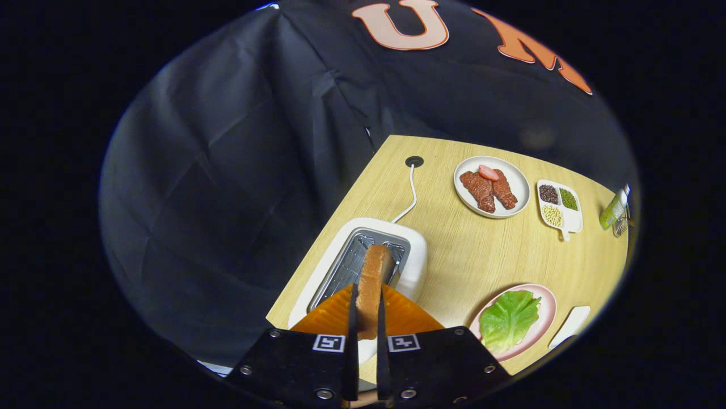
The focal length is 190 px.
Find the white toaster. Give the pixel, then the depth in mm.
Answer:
(417, 250), 200 mm

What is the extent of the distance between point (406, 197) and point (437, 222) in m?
0.113

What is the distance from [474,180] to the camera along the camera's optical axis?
0.397 meters

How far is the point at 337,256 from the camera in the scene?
236 mm

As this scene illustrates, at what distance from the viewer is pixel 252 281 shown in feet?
2.153

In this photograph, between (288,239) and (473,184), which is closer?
(473,184)

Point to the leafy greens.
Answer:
(507, 319)

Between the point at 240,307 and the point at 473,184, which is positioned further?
the point at 240,307

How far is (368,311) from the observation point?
0.103 meters

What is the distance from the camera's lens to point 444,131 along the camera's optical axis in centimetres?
67.8

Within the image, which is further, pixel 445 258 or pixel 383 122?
pixel 383 122

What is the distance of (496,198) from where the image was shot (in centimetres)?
36.9

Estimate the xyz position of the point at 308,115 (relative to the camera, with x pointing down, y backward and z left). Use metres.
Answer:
(-0.494, -0.692, 0.266)

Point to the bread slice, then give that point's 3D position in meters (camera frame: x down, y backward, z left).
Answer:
(371,284), at (0.059, -0.124, -0.002)

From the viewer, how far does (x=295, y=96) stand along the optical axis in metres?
0.602

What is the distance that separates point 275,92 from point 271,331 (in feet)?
2.832

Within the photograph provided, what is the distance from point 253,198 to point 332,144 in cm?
46.0

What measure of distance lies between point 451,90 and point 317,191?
821 millimetres

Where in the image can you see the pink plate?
[547,312]

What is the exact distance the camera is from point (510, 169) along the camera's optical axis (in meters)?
0.384

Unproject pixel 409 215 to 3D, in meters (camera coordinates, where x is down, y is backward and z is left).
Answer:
(0.008, -0.433, -0.096)
